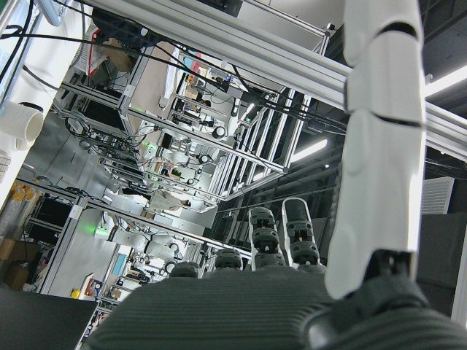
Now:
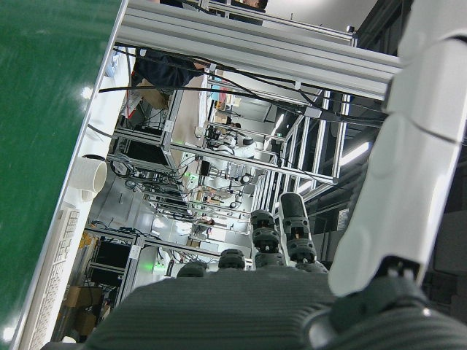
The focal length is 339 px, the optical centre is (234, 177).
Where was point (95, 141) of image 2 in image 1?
[37, 90]
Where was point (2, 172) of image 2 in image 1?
out of view
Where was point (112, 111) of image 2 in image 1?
[61, 63]
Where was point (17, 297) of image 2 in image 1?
out of view
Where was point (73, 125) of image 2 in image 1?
out of view
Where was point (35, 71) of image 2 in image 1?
out of view
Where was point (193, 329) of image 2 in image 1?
on the gripper
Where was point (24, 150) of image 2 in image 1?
out of view
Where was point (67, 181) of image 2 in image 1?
out of view
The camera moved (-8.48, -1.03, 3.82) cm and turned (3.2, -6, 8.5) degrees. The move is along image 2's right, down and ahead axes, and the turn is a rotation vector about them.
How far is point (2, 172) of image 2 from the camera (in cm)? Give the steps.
Match in image 1: out of view, so can't triangulate
Depth by eye ≈ 20.9 cm
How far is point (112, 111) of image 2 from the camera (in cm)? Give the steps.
Match in image 1: (61, 63)
Lens distortion: small
With the camera's turn undone = (61, 63) rotated by (-3.2, 6, -8.5) degrees = (93, 111)
Disparity in x = 93 - 112 = -19 px
Pixels from centre = 93 - 234 = -141 px
Depth = (focal length × move right - pixels from centre × move ahead) / disparity = (339 × (-8.48) - (-141) × 3.82) / (-19) = (-2874.72 - (-538.62)) / (-19) = -2336.1 / (-19) = 123.0 cm
